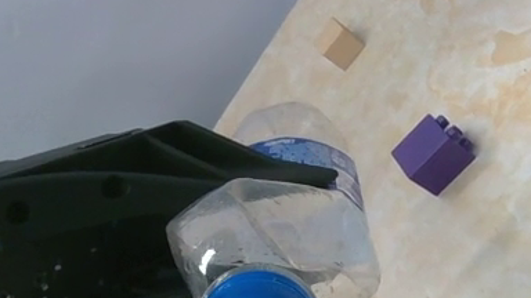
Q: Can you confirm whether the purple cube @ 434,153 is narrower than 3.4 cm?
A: nope
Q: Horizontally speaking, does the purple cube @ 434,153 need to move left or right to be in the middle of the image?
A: left
